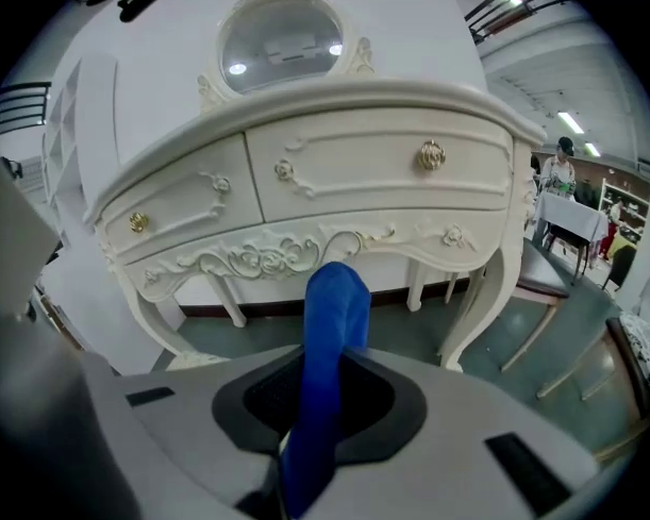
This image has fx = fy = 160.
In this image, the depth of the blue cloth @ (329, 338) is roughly 94 mm.
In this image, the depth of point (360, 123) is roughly 138 mm.
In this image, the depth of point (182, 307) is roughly 839 mm.
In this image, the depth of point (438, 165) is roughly 141 mm.
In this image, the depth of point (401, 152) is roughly 147 mm.
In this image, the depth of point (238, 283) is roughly 753 mm.
